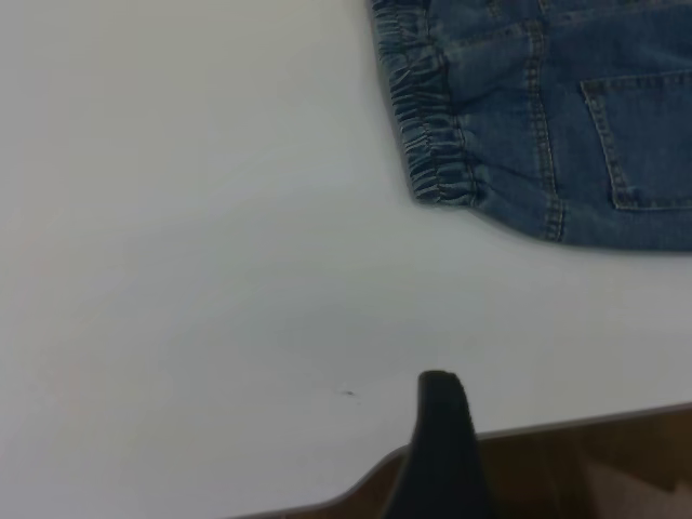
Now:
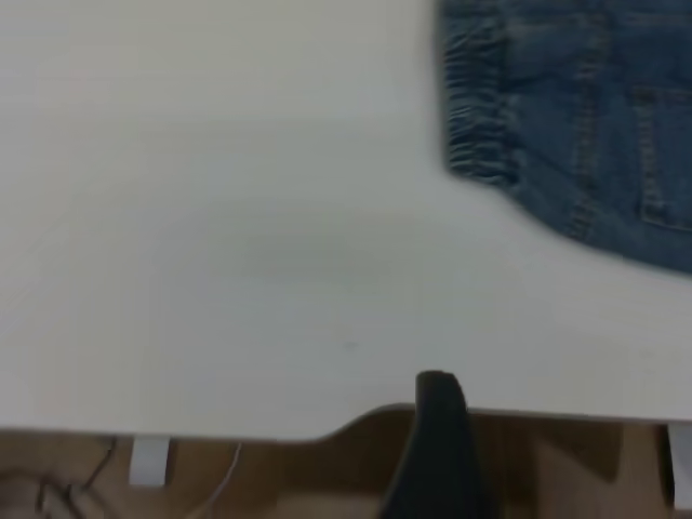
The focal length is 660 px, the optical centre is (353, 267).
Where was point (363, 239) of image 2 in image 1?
[345, 282]
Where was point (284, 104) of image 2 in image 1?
[247, 168]
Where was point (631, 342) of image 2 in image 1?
[633, 332]
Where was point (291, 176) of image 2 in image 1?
[264, 235]
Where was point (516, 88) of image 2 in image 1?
[465, 107]
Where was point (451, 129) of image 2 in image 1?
[410, 160]
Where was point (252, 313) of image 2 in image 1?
[247, 375]
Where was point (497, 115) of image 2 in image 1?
[453, 137]
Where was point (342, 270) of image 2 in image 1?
[329, 316]
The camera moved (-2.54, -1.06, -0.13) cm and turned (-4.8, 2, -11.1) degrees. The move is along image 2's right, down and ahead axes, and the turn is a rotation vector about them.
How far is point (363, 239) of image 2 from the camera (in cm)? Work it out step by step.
Same point in image 1: (345, 282)
Lens distortion: small
Corrected for the turn = (345, 282) rotated by (4.8, -2, 11.1) degrees = (325, 223)
Shift in x = 325 − 363 = -38 px
Pixels from centre = 325 − 353 = -28 px
Depth = (focal length × move right − pixels from centre × move ahead) / shift = (660 × (-2.54) − (-28) × (-0.13)) / (-38) = (-1676.4 − 3.64) / (-38) = -1680.04 / (-38) = 44.2 cm
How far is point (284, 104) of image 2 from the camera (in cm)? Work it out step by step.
Same point in image 1: (247, 168)
Lens distortion: small
Corrected for the turn = (247, 168) rotated by (4.8, -2, 11.1) degrees = (248, 89)
Shift in x = 248 − 284 = -36 px
Pixels from centre = 248 − 353 = -105 px
Depth = (focal length × move right − pixels from centre × move ahead) / shift = (660 × (-2.54) − (-105) × (-0.13)) / (-36) = (-1676.4 − 13.65) / (-36) = -1690.05 / (-36) = 46.9 cm
